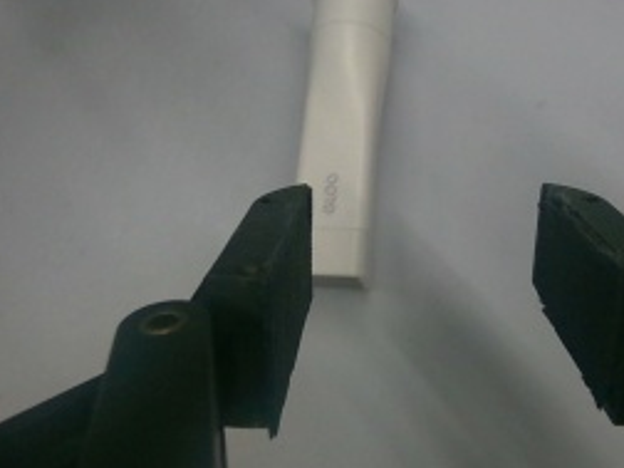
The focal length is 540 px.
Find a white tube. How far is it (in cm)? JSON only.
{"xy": [355, 1], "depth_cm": 14.6}
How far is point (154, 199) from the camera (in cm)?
15.5
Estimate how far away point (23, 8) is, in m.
0.187
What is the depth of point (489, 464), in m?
0.122
